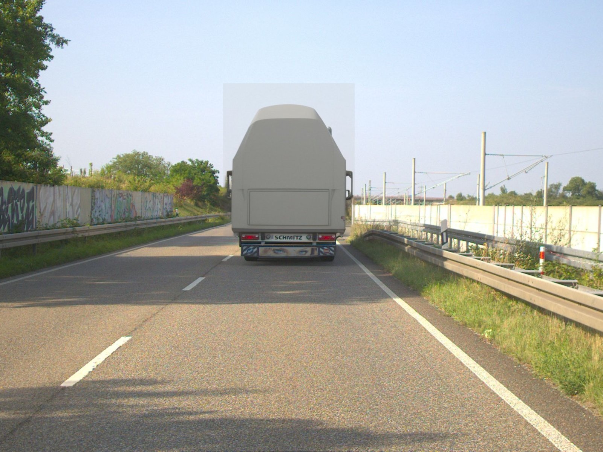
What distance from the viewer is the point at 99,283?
78.6 ft

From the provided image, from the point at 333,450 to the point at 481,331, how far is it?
7.61 metres

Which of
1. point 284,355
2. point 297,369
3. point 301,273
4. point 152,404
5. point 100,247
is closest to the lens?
point 152,404

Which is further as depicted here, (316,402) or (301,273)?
(301,273)

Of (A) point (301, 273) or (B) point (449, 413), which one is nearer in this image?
(B) point (449, 413)

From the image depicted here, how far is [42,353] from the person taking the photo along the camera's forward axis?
41.9 feet

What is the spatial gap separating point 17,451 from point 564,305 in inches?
260

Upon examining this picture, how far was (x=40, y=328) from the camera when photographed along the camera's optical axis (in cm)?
1537

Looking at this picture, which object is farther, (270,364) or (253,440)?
(270,364)

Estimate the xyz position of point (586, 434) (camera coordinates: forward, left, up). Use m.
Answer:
(8.61, -1.90, -1.38)

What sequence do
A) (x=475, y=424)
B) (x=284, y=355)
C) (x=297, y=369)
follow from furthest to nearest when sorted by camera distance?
(x=284, y=355)
(x=297, y=369)
(x=475, y=424)

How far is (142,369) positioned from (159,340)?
8.11 ft

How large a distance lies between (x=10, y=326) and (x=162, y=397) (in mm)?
6089

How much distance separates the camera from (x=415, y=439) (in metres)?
8.35

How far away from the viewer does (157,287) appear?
22.9 meters

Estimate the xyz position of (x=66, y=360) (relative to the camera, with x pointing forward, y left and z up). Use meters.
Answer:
(12.28, 2.24, -1.27)

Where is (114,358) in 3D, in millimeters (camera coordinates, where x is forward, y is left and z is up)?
(12469, 1811, -1270)

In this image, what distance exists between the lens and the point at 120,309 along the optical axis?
18.2 metres

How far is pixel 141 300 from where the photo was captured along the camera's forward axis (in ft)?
65.2

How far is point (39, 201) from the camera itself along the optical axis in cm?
4335

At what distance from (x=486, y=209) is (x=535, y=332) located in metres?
61.5

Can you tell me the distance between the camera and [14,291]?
21.6 metres

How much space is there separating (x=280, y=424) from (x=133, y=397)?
161 cm
